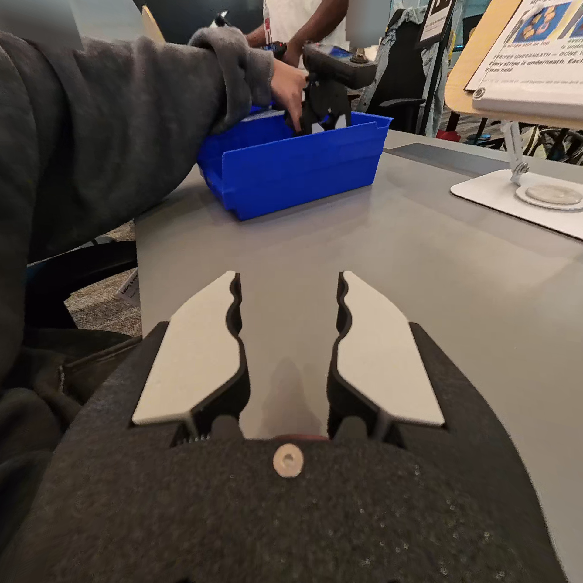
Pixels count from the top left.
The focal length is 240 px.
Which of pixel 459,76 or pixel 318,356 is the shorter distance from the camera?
Pixel 318,356.
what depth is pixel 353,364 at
7.5 centimeters.
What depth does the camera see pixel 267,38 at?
106.4 centimeters.
